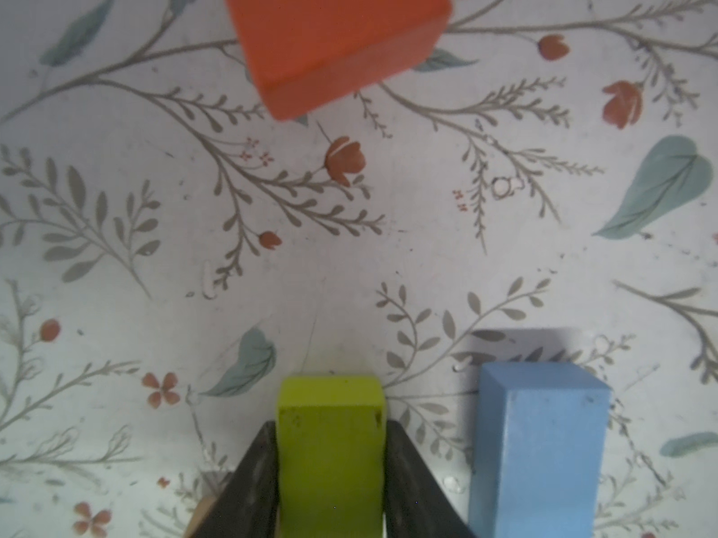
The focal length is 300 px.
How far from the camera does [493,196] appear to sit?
0.299 feet

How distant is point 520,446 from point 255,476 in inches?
2.76

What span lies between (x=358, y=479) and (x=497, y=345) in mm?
55

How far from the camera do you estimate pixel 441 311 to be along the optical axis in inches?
3.76

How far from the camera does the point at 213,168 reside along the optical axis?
0.08m

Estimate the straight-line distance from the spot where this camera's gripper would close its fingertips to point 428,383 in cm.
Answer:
3.4

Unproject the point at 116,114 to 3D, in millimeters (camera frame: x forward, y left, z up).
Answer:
(80, 69, 41)

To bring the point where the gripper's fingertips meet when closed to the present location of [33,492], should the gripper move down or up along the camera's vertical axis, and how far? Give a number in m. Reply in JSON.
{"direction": "down", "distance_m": 0.023}

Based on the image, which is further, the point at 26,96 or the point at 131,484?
the point at 131,484

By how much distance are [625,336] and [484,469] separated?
58 millimetres

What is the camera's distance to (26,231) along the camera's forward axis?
0.08 metres

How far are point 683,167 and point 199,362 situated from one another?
0.499ft

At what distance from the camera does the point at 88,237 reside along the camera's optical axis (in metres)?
0.09

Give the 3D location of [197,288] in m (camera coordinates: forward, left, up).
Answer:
(0.090, 0.050, -0.006)

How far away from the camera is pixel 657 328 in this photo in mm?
101

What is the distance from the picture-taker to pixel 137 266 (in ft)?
0.29

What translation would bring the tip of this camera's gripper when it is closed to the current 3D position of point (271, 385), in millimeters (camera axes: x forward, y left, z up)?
(2, 20, 15)

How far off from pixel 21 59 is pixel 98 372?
0.09 metres

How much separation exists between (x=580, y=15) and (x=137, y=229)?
0.443ft

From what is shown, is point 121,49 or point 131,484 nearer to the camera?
point 121,49

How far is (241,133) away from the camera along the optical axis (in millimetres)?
84

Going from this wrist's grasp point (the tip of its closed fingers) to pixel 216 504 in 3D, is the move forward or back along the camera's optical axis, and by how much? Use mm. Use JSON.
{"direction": "back", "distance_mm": 33}

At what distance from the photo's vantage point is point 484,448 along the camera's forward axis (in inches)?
3.73

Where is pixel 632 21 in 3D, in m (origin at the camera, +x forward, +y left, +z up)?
(0.086, -0.072, 0.062)
